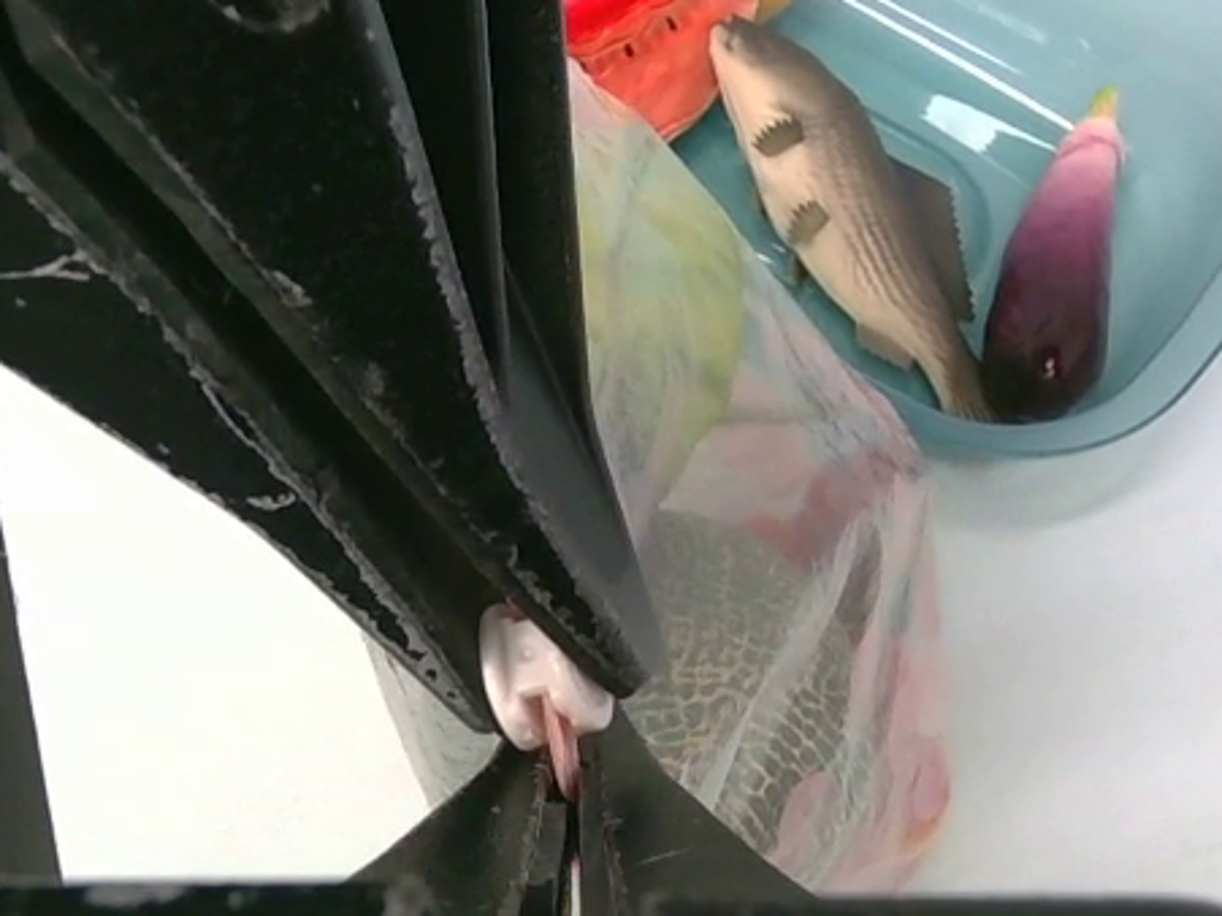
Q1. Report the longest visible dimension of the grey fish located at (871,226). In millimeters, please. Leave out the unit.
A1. 167

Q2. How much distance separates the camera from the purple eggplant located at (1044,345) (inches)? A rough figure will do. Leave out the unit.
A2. 16

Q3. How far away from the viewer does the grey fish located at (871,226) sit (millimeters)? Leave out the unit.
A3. 427

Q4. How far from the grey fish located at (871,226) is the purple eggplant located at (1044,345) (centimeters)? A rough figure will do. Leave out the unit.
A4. 8

